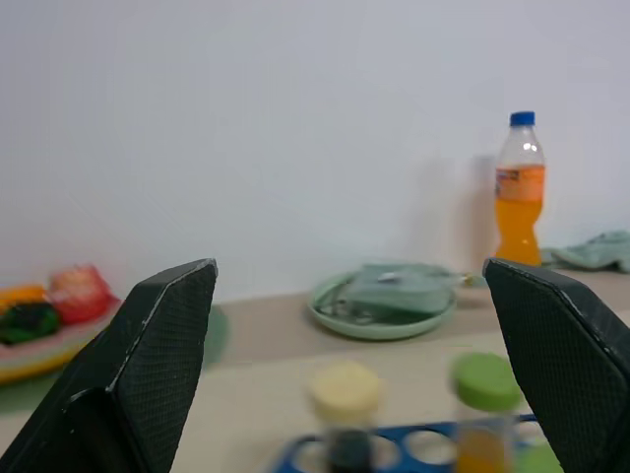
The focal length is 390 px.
range the spot at column 467, row 380 to the spot at column 335, row 427 (m): 0.066
measured distance the spot at column 535, row 387 to the spot at column 427, row 429 (m): 0.193
the spot at column 554, row 411 / the spot at column 142, row 288 distance (m): 0.083
sensor-to-spot at column 427, row 429 distance (m): 0.248
camera depth of the spot at column 554, row 411 (m): 0.074
depth of the spot at column 535, row 387 (m): 0.081
distance from camera to the spot at column 467, row 380 (m): 0.183
